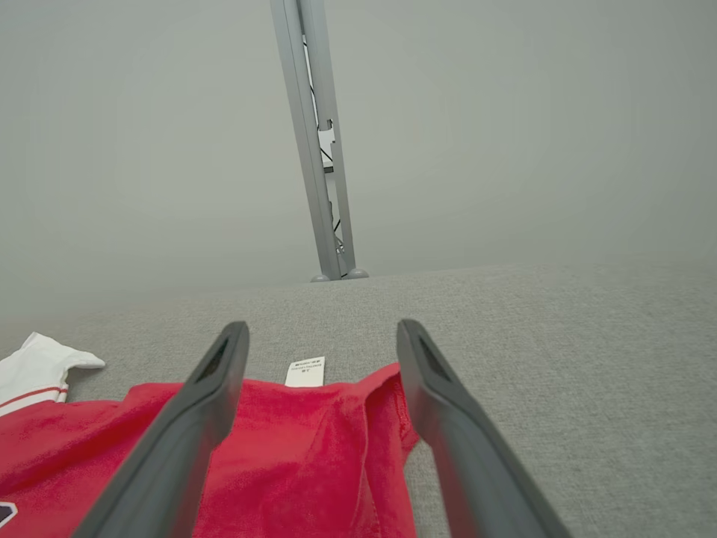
How far away does the post @ 314,149 sit from the point where this was shot (cm)?

62.3 centimetres

How far apart, point to point, are the spot at pixel 176,416 and the spot at pixel 81,341 (cm)?

35.2 centimetres

What distance separates the spot at pixel 462,491 from the camera (cm)?

6.5 centimetres

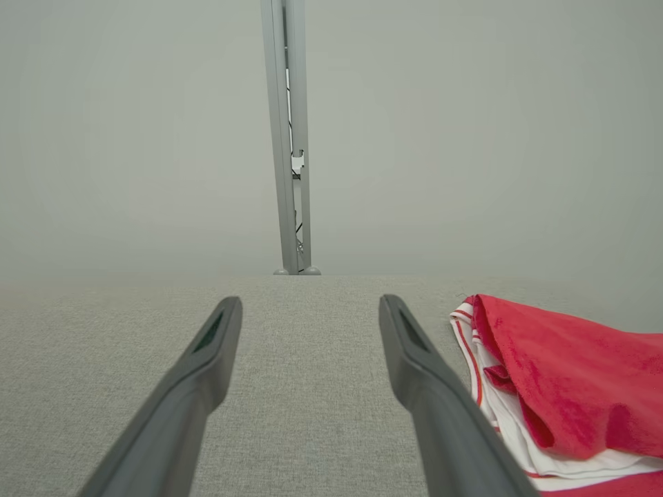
How far away does the post @ 282,139 sit from the point where this was shot (cm)?

69.7 centimetres

How far apart, point to point, are the spot at pixel 266,150 and the table @ 3,359 (cm)?

54.1 centimetres

What distance separates the spot at pixel 229,51 from the camera (cm)?

63.5 centimetres

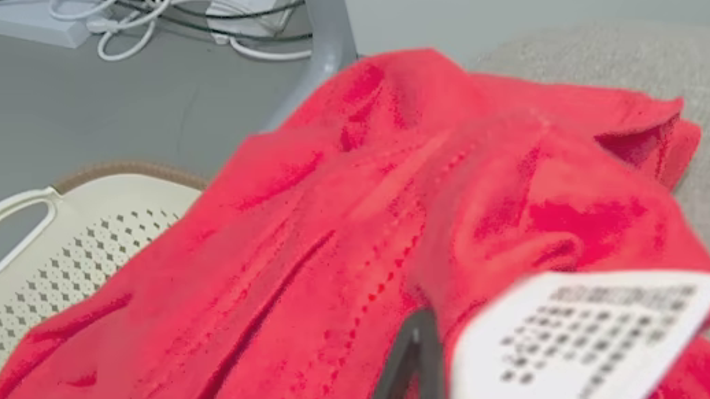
How far away does the cream perforated basket @ 33,265 sit from the point where this was shot (cm)?

60.1 centimetres

How far apart, point to point, are the power strip @ 34,17 and the cream perforated basket @ 33,265 (cm)?

59.6 centimetres

What distance separates the spot at pixel 709,8 from the camera (cm)?

52.1 centimetres

